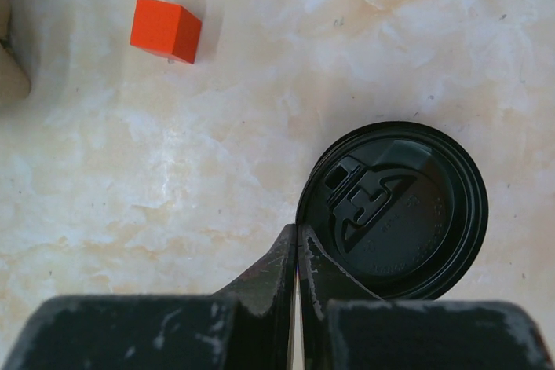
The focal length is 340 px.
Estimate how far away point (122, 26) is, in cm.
20.1
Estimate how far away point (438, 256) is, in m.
0.176
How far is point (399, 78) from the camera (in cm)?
18.9
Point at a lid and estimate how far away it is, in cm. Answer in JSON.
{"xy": [393, 205], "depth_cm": 17.5}
